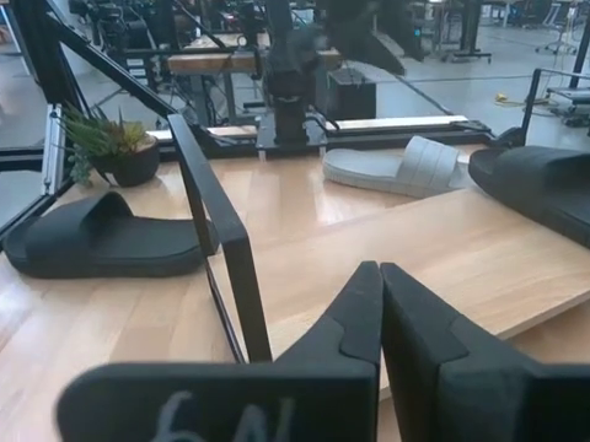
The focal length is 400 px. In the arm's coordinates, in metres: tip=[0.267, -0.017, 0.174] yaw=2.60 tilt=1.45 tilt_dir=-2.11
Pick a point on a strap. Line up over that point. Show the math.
Strap: at (59, 235)
Where the gripper would land: below the picture
Error right in the picture ≈ -0.300 m
Error up in the picture ≈ 0.263 m
Picture right, in the arm's axes = (cos(yaw), sin(yaw)) = (cos(2.60), sin(2.60)) = (-0.857, 0.516)
Picture up, in the arm's axes = (-sin(yaw), cos(yaw)) = (-0.516, -0.857)
Move = error right × picture right + error up × picture up = -0.300 × (-0.857, 0.516) + 0.263 × (-0.516, -0.857) = (0.121, -0.380) m
New position = tip + move = (0.267, -0.017) + (0.121, -0.380) = (0.388, -0.397) m
Length of the move = √(0.121² + (-0.380)²) = 0.399 m
Lined up already (within 0.02 m)? 0.399 ≥ 0.02, so no
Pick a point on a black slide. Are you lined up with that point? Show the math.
Black slide: at (543, 179)
Where the gripper would land: below the picture
Error right in the picture ≈ 0.185 m
Error up in the picture ≈ 0.278 m
Picture right, in the arm's axes = (cos(yaw), sin(yaw)) = (cos(2.60), sin(2.60)) = (-0.857, 0.516)
Picture up, in the arm's axes = (-sin(yaw), cos(yaw)) = (-0.516, -0.857)
Move = error right × picture right + error up × picture up = 0.185 × (-0.857, 0.516) + 0.278 × (-0.516, -0.857) = (-0.302, -0.143) m
New position = tip + move = (0.267, -0.017) + (-0.302, -0.143) = (-0.035, -0.160) m
Length of the move = √((-0.302)² + (-0.143)²) = 0.334 m
Lined up (within 0.02 m)? 0.334 ≥ 0.02, so no
